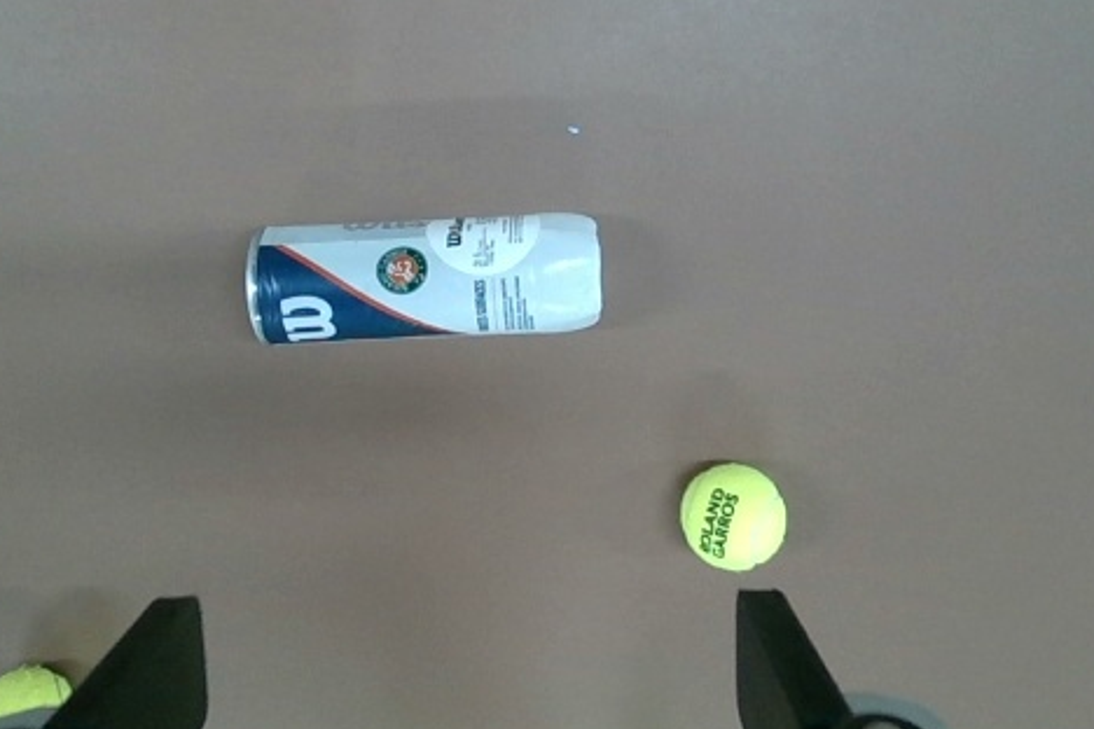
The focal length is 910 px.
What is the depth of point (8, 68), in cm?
58.8
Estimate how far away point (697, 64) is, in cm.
58.1
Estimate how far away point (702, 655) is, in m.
0.657
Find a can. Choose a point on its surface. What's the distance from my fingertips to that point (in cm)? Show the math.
Where the fingertips would meet: pixel (472, 606), depth ≈ 16.4 cm
Can: pixel (508, 274), depth ≈ 53.9 cm
Ahead = object depth − fingertip depth = 53.9 − 16.4 = 37.5 cm
Right of the fingertips ≈ -0.3 cm
Down from the fingertips ≈ -6.1 cm
Straight-line distance = √(ahead² + right² + down²) = √(37.5² + (-0.3)² + (-6.1)²) = 38.0 cm
